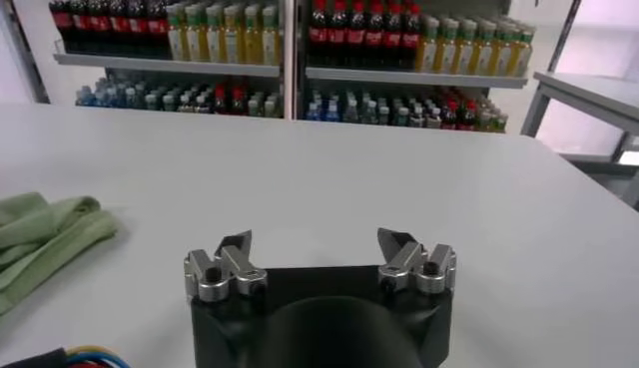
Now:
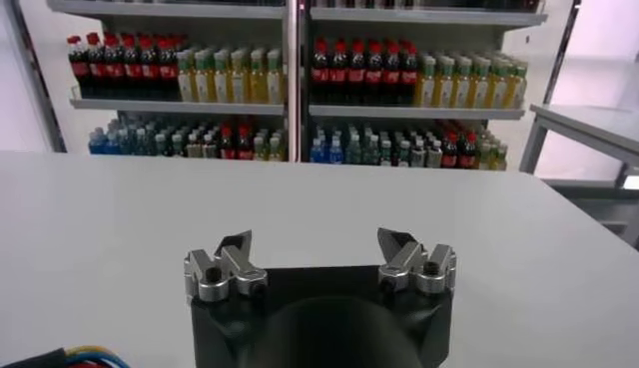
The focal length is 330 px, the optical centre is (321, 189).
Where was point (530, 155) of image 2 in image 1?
[530, 126]
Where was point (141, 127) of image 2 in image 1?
[130, 87]
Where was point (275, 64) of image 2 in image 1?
[270, 21]
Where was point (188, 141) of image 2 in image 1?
[180, 102]
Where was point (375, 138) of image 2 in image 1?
[373, 104]
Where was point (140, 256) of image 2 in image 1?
[124, 206]
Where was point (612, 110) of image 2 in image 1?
[619, 80]
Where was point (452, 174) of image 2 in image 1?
[453, 135]
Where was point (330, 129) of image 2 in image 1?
[328, 93]
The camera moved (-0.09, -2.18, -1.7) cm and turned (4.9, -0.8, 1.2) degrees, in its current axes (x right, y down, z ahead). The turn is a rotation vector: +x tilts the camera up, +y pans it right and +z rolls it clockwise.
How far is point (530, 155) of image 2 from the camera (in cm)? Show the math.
Match in image 1: (530, 126)
Lens distortion: small
With the camera's turn undone = (530, 126) rotated by (-4.9, 0.8, -1.2) degrees = (533, 150)
Parallax in y = 150 - 155 = -5 px, too small to triangulate
Estimated depth ≈ 123.4 cm
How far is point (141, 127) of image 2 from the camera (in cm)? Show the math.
Match in image 1: (130, 87)
Lens distortion: small
With the camera's turn undone = (130, 87) rotated by (-4.9, 0.8, -1.2) degrees = (138, 122)
Parallax in y = 122 - 127 = -5 px, too small to triangulate
Estimated depth ≈ 148.0 cm
